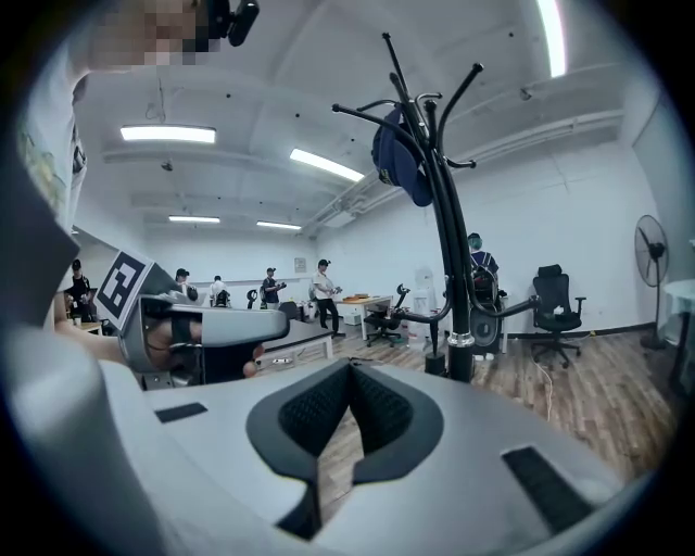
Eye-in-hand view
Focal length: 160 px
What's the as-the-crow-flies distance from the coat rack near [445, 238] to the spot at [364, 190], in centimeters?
The direct distance between the coat rack near [445, 238] and the spot at [364, 190] works out to 385.5cm.

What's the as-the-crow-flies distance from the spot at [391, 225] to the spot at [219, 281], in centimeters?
The direct distance between the spot at [391, 225] and the spot at [219, 281] works out to 455.0cm.

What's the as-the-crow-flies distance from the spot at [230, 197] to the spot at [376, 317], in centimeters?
The direct distance between the spot at [230, 197] and the spot at [376, 317] works out to 457.5cm.

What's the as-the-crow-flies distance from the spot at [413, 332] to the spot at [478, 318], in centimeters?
The direct distance between the spot at [413, 332] and the spot at [478, 318] works out to 112.4cm.

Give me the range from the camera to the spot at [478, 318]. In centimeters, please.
From the viewpoint of this photo, the spot at [478, 318] is 152.1cm away.

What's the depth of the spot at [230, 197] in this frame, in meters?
The spot at [230, 197] appears at a camera distance of 3.479m.

